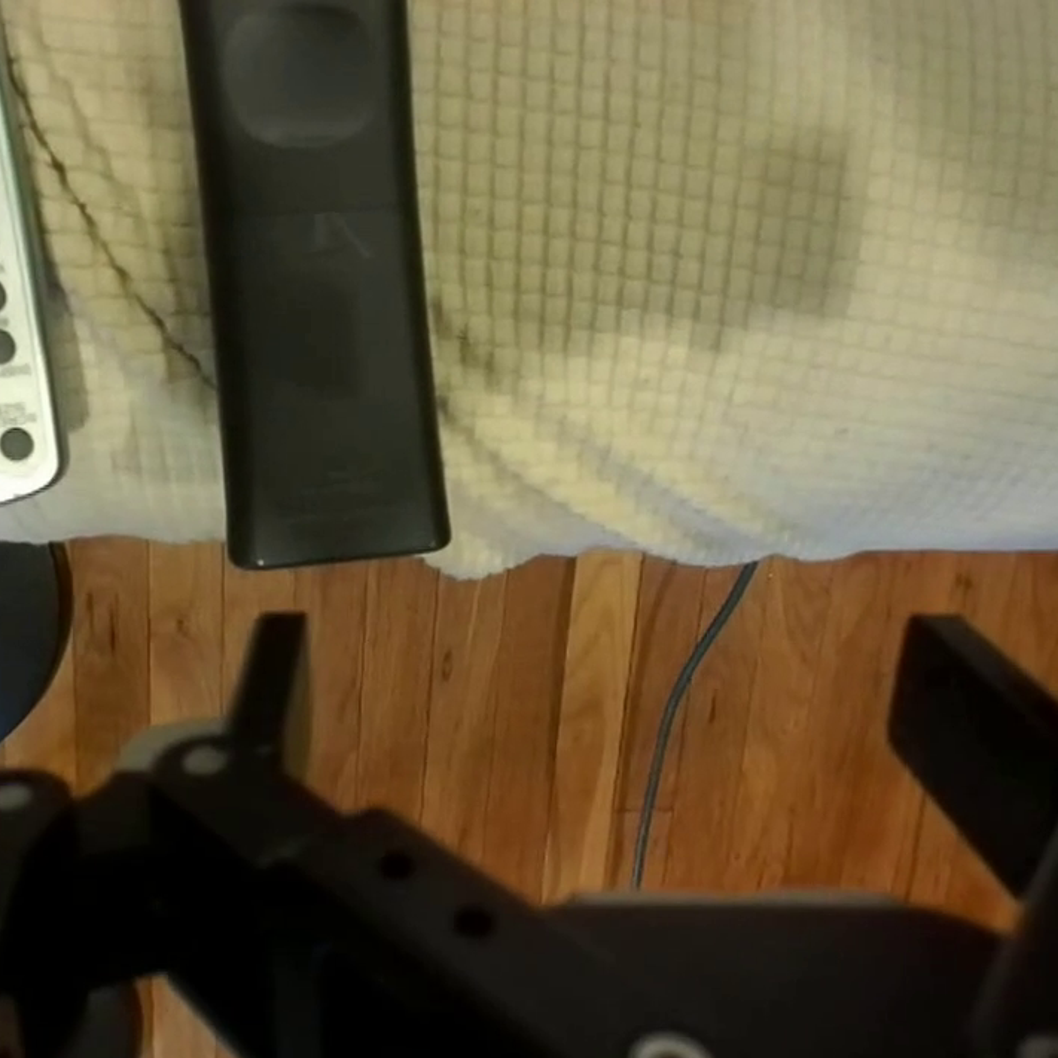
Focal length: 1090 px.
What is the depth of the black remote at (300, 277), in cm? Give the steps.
Real span ≈ 4.7 cm
Edge pixels: (210, 285), (421, 268)
Span in the image = √((421 - 210)² + (285 - 268)²) = 212 px
Distance = focal length × real span / span in the image = 1090 × 4.7 / 212 = 24.2 cm
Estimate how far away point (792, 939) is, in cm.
9.2
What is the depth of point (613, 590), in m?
0.998
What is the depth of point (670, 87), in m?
0.264
